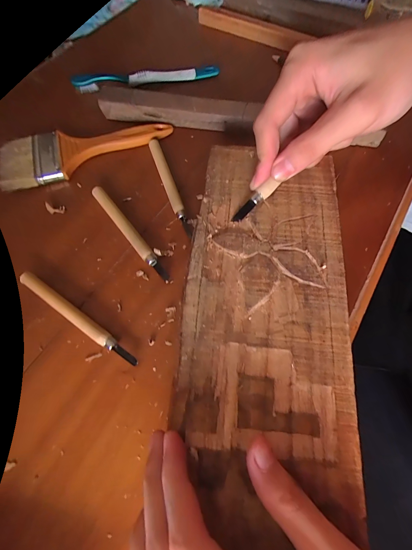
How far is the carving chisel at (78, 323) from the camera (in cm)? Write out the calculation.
Edge pixels: (21, 274), (137, 365)
True size across the view ≈ 12.2 cm
Size in the image = sqrt((137 - 21)^2 + (365 - 274)^2) = 147 px
Focal length ≈ 250 px
Distance = focal length * true size / size in the image = 250 * 12.2 / 147 = 20.7 cm
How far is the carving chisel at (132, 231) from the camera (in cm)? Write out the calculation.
Edge pixels: (93, 187), (168, 281)
True size across the view ≈ 11.5 cm
Size in the image = sqrt((168 - 93)^2 + (281 - 187)^2) = 120 px
Distance = focal length * true size / size in the image = 250 * 11.5 / 120 = 24.0 cm
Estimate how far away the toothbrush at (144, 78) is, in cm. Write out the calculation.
Edge pixels: (71, 84), (219, 74)
True size across the view ≈ 19.7 cm
Size in the image = sqrt((219 - 71)^2 + (84 - 74)^2) = 148 px
Distance = focal length * true size / size in the image = 250 * 19.7 / 148 = 33.3 cm
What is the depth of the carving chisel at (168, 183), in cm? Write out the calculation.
Edge pixels: (152, 140), (190, 239)
True size across the view ≈ 11.1 cm
Size in the image = sqrt((190 - 152)^2 + (239 - 140)^2) = 106 px
Distance = focal length * true size / size in the image = 250 * 11.1 / 106 = 26.2 cm
